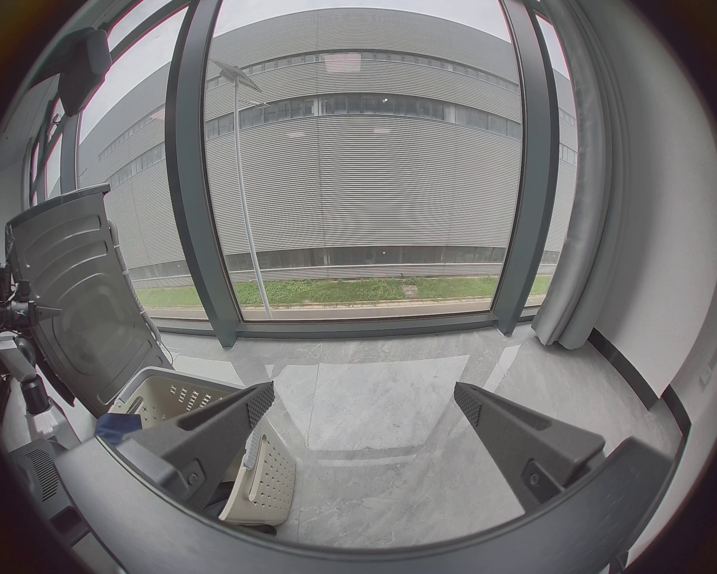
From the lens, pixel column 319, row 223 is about seventy-seven centimetres away.
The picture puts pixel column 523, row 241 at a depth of seventy-three centimetres.
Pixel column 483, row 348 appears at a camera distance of eighty-two centimetres.
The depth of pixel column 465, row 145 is sixty-three centimetres.
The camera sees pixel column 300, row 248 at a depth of eighty-one centimetres.
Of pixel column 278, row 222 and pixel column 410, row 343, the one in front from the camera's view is pixel column 278, row 222.
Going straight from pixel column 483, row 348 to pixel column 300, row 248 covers ninety-seven centimetres.
